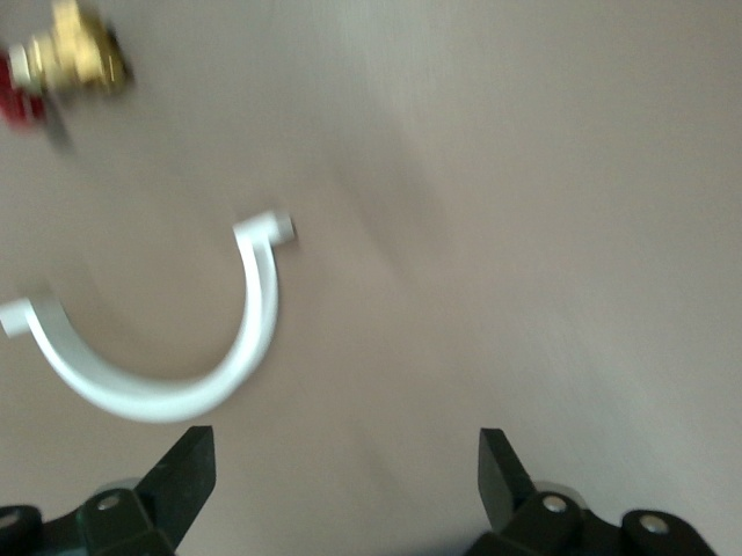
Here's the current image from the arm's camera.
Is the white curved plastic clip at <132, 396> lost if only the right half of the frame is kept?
Yes
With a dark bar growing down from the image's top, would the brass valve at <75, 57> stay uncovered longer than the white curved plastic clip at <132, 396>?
No
